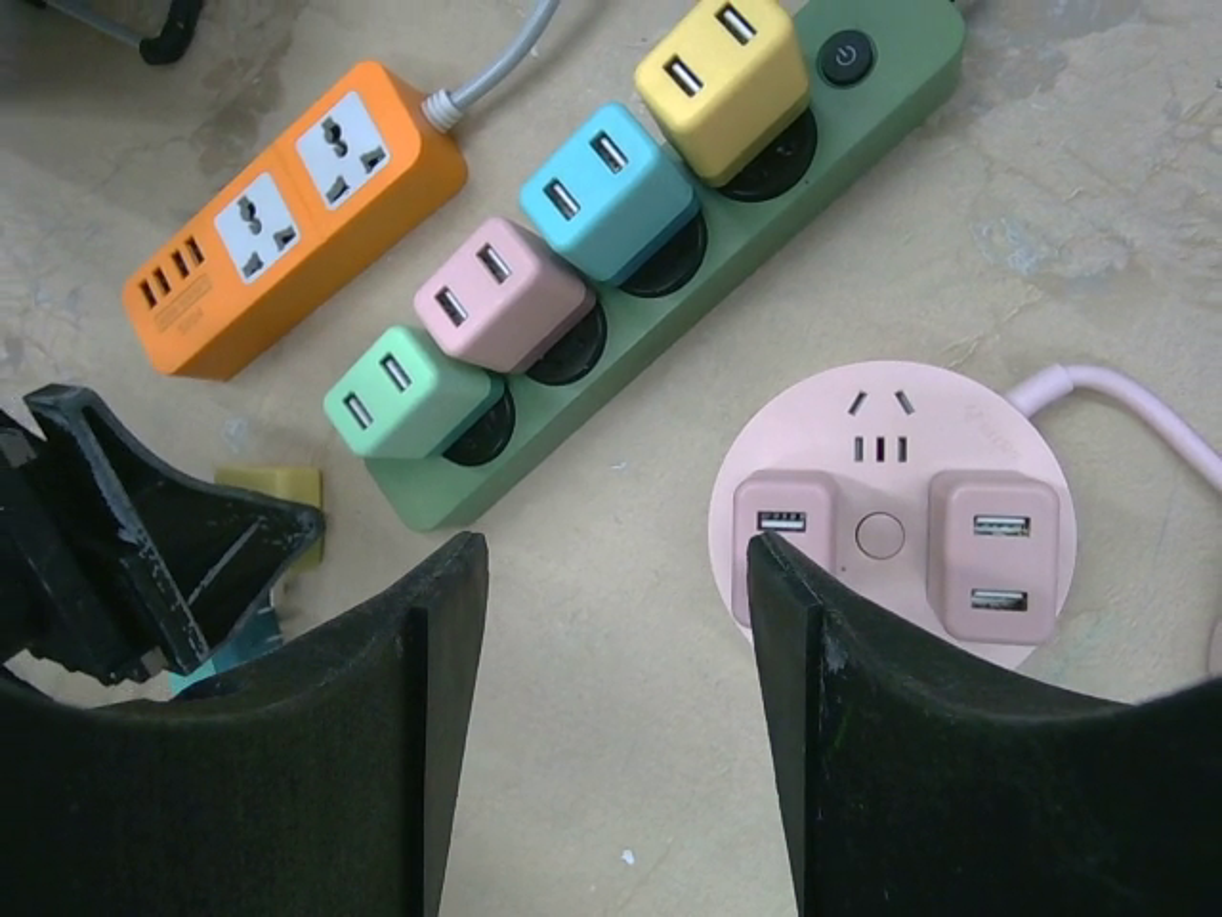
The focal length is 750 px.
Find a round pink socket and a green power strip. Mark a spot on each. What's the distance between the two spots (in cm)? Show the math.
Round pink socket: pixel (879, 428), depth ≈ 22.9 cm
Green power strip: pixel (898, 48), depth ≈ 22.2 cm
Gap across the image ≈ 11.4 cm
Depth gap = 22.9 - 22.2 = 0.7 cm
Distance = √(gap across the image² + depth gap²) = √(11.4² + 0.7²) = 11.4 cm
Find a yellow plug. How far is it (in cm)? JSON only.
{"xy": [289, 482], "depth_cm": 31.2}
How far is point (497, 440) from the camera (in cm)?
26.8
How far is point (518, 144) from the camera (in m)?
0.29
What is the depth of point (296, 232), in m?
0.29
